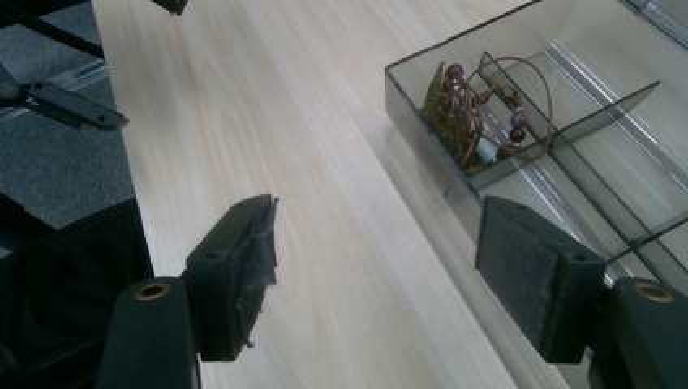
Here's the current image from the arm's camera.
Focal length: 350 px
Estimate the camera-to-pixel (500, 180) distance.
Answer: 0.184 meters.
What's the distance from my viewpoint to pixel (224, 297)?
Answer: 0.067 meters.
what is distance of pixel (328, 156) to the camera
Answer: 0.204 meters.
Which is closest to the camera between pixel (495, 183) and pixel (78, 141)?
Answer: Pixel (495, 183).
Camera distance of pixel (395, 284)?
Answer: 0.171 meters.
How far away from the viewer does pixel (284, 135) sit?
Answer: 0.213 meters.
